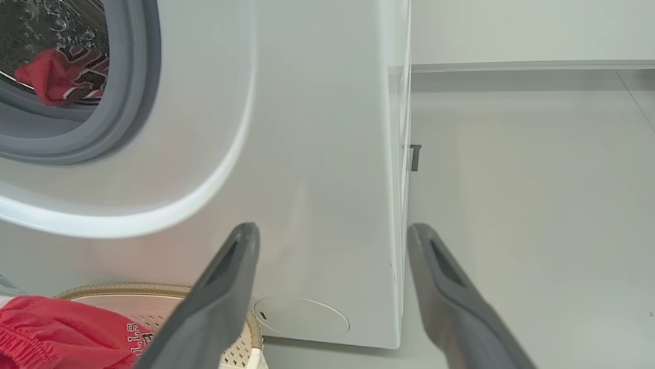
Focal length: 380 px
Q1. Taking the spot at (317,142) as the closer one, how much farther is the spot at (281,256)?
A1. 0.089 metres

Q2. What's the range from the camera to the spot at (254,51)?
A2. 0.197 metres

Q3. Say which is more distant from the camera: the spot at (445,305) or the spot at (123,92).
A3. the spot at (123,92)

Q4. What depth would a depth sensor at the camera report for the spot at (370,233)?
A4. 0.281 metres

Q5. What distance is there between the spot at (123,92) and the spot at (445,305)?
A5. 0.244 metres

